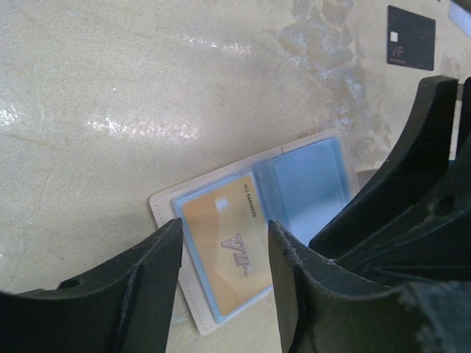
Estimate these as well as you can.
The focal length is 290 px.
From the viewpoint of someone facing the lens, which side is the tan credit card @ column 224, row 220 on when compared to the black credit card @ column 411, row 31, right or left? -> right
Starting a slow upward pan at the bottom of the picture, which would a viewer see before the other: the tan credit card @ column 224, row 220 or the black credit card @ column 411, row 31? -> the tan credit card
If the camera were pointing due north, would the black credit card @ column 411, row 31 be west or east of the tan credit card @ column 224, row 220? -> east
